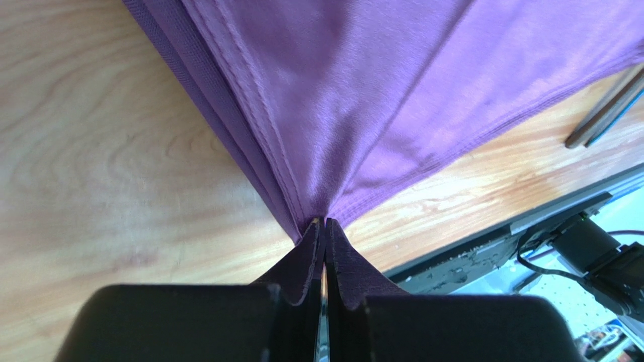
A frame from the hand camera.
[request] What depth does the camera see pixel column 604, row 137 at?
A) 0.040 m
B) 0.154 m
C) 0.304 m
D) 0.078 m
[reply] C
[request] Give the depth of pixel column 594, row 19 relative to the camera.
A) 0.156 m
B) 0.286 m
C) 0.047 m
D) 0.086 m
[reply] A
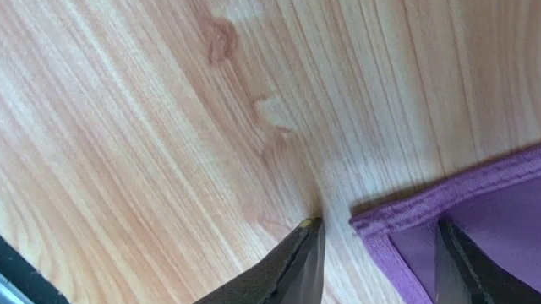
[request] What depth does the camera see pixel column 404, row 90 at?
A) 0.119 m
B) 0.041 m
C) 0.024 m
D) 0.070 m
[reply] A
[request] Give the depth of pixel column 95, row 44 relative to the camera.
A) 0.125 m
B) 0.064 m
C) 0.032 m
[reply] A
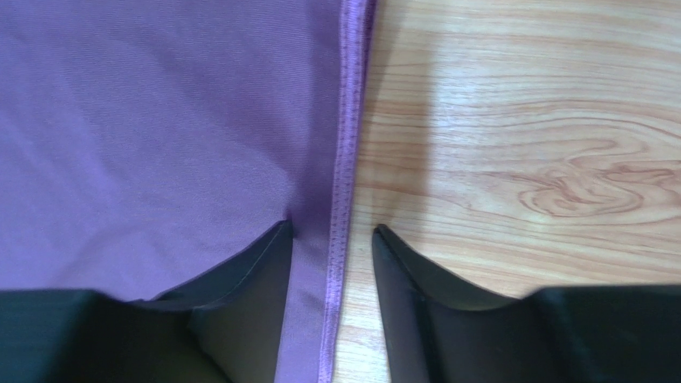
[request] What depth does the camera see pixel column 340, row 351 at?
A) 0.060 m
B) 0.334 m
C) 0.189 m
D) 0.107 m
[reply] C
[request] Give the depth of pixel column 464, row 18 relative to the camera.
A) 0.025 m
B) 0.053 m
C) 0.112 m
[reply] C
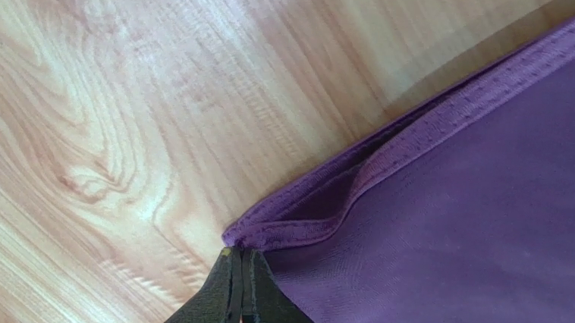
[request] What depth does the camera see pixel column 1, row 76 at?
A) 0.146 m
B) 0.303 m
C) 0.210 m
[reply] A
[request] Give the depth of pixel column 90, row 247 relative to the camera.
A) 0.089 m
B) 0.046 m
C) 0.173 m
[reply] C
